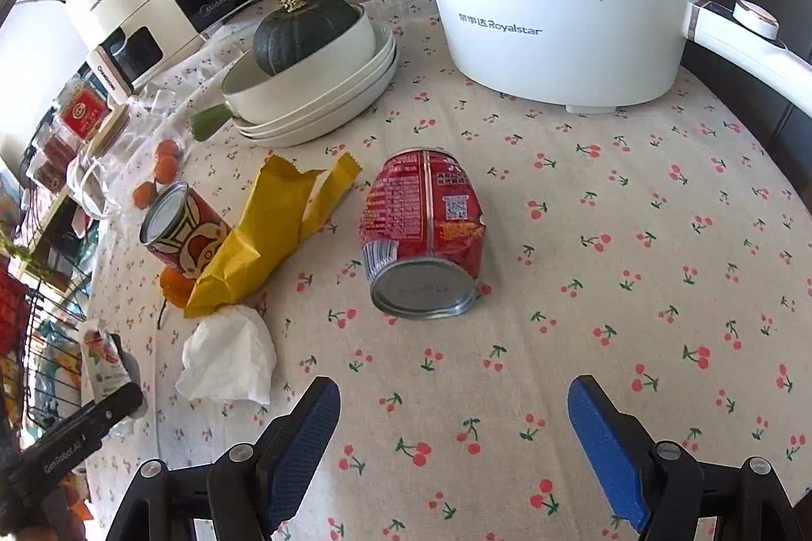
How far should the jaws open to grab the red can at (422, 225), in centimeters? 6.4 centimeters
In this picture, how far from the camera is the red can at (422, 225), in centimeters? 17.5 centimeters
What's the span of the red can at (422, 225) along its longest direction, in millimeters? 91 millimeters
